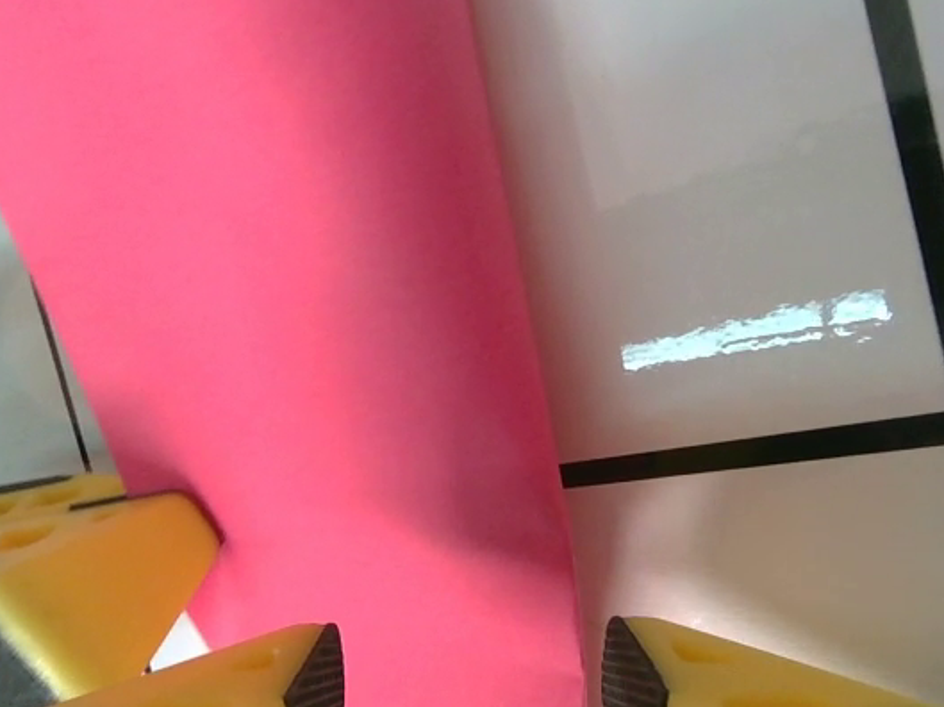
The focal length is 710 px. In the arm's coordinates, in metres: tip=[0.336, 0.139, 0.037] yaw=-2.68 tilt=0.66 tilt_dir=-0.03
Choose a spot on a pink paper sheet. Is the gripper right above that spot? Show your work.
Pink paper sheet: pixel (238, 161)
Spot straight below the gripper: (558, 589)
Error right in the image ~ -0.053 m
Error up in the image ~ 0.070 m
Image right, in the arm's axes = (cos(yaw), sin(yaw)) = (cos(-2.68), sin(-2.68)) = (-0.895, -0.445)
Image up, in the arm's axes = (-sin(yaw), cos(yaw)) = (0.445, -0.895)
Move = error right * image right + error up * image up = -0.053 * (-0.895, -0.445) + 0.070 * (0.445, -0.895) = (0.079, -0.039) m
New position = tip + move = (0.336, 0.139) + (0.079, -0.039) = (0.415, 0.100) m
Distance to move = sqrt(0.079**2 + (-0.039)**2) = 0.088 m
Lined up (within 0.02 m)? 0.088 >= 0.02, so no
